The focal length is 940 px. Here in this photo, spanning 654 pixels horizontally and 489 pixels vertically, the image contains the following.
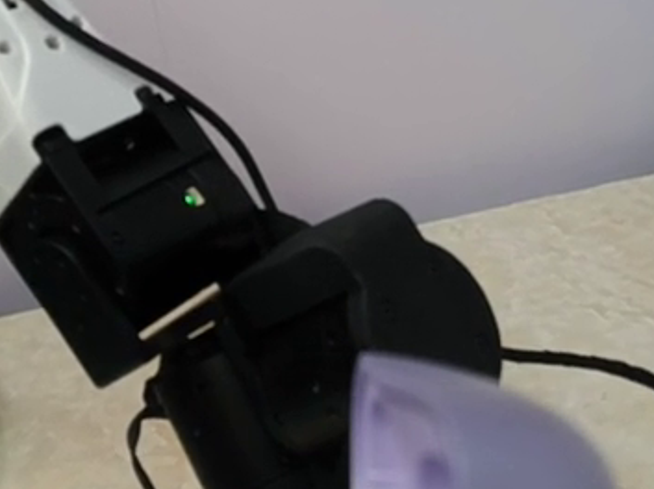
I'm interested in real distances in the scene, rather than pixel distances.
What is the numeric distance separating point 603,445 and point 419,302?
0.319 meters

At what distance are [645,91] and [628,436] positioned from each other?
48.1 cm

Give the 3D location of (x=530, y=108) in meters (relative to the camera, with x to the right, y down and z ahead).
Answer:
(0.193, -0.129, 0.891)

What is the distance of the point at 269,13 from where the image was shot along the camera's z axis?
2.535 feet

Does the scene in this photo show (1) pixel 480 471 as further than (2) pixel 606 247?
No

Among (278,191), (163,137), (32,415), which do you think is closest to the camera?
(163,137)

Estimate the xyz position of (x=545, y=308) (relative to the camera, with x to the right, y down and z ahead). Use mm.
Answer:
(161, 46, 690)

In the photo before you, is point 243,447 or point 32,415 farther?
point 32,415

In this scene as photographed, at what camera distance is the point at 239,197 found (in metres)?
0.337

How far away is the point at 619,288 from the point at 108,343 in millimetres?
496

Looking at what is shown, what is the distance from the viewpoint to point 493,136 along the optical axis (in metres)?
0.890

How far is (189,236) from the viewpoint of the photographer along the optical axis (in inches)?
12.49

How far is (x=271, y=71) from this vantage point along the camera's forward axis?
794 millimetres

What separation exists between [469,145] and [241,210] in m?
0.579

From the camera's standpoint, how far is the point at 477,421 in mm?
78

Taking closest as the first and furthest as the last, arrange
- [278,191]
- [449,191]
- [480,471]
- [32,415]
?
1. [480,471]
2. [32,415]
3. [278,191]
4. [449,191]

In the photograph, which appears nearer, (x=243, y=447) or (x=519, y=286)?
(x=243, y=447)

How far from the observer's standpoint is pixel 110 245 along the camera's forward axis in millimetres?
297

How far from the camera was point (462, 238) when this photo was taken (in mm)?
806

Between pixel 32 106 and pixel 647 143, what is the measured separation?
78.0 centimetres

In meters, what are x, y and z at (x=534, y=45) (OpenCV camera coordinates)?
(0.192, -0.183, 0.865)

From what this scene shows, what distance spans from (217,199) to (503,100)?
1.951 ft

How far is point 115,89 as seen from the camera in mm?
324
